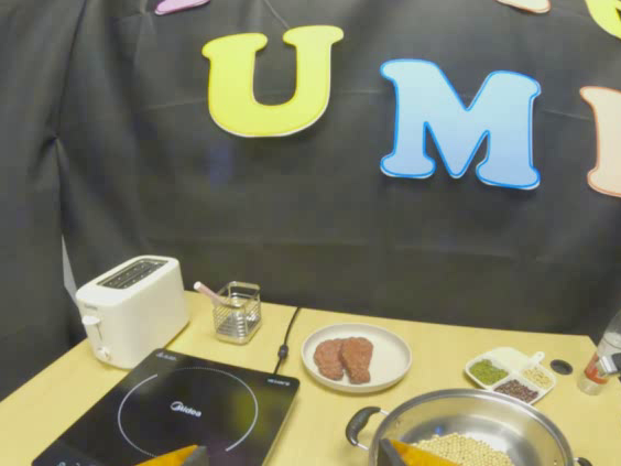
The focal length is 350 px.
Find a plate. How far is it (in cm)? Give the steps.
Position in the image: (389, 347)
Edges: (303, 358), (411, 358)
Apparent span = 411 - 303 = 108 px
Real span ≈ 21.7 cm
Distance from the camera = focal length * real span / apparent span = 350 * 21.7 / 108 = 70.3 cm
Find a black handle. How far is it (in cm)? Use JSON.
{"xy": [355, 424], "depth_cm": 42.6}
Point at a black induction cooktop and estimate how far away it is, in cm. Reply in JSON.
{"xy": [183, 402], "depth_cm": 49.6}
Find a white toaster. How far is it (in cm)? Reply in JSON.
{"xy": [134, 312], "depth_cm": 60.7}
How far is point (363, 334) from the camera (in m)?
0.746
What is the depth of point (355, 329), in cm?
75.2
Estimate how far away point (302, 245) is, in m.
0.857
